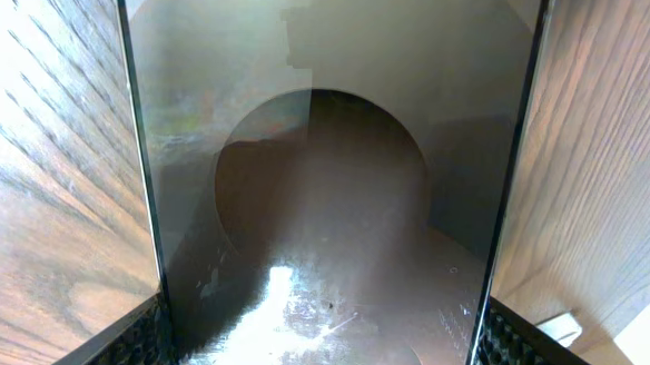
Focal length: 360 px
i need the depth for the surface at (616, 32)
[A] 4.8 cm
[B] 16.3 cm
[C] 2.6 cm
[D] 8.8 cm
B
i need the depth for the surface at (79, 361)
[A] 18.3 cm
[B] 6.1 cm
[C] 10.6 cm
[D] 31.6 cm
B
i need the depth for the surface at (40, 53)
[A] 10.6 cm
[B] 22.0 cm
A
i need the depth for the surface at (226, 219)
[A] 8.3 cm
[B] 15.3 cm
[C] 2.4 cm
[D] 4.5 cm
A
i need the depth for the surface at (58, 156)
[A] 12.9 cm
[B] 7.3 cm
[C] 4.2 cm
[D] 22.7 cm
A
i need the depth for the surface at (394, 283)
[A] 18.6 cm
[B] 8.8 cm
B
